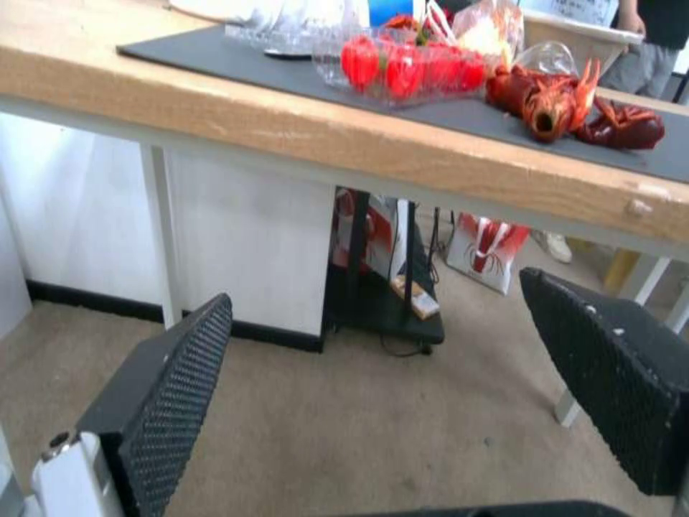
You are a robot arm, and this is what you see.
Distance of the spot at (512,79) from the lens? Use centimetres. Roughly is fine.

Roughly 30 cm from the viewpoint.

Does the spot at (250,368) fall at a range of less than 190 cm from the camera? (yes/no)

yes

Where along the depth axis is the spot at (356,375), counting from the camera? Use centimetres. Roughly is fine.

Roughly 108 cm.

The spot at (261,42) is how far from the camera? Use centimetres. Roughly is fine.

That's 28 cm.

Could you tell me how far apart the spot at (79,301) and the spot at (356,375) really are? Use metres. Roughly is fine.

Roughly 0.88 m.

